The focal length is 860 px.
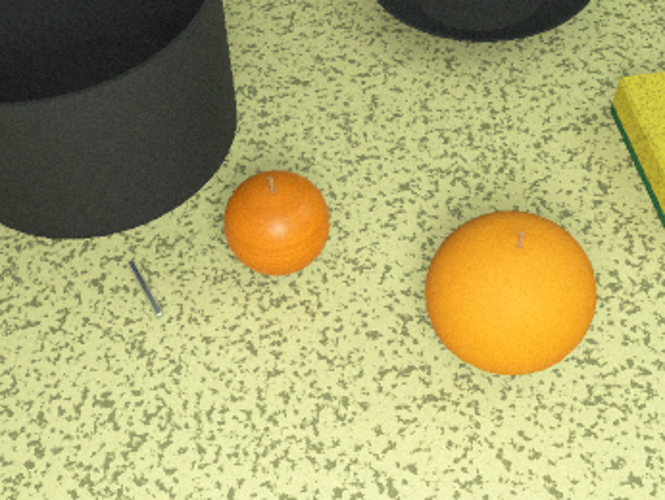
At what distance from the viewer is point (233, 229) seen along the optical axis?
469mm

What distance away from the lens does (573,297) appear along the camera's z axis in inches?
16.04

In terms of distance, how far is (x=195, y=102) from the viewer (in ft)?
1.622

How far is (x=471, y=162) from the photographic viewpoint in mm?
548

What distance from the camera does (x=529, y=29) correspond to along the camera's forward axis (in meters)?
0.597

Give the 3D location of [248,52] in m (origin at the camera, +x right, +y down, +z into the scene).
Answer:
(-0.061, -0.143, 0.622)

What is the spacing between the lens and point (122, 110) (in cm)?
45.3

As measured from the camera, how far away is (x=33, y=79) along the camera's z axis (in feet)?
1.999

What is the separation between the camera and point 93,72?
611 mm

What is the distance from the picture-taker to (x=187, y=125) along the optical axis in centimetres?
49.8
